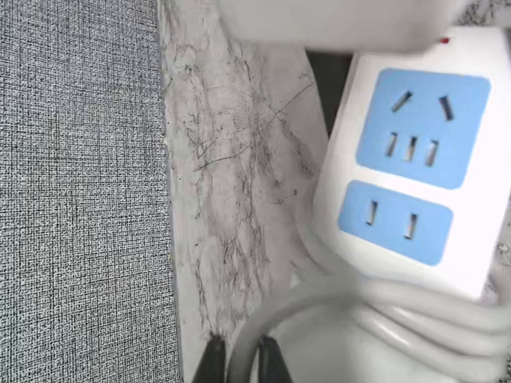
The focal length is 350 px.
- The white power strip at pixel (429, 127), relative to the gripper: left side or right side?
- Right.
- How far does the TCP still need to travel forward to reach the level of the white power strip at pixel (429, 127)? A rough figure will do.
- Roughly 4 centimetres.
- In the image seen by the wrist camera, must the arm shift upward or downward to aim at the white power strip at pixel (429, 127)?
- Up.
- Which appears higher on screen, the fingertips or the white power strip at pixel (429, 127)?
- The white power strip at pixel (429, 127).
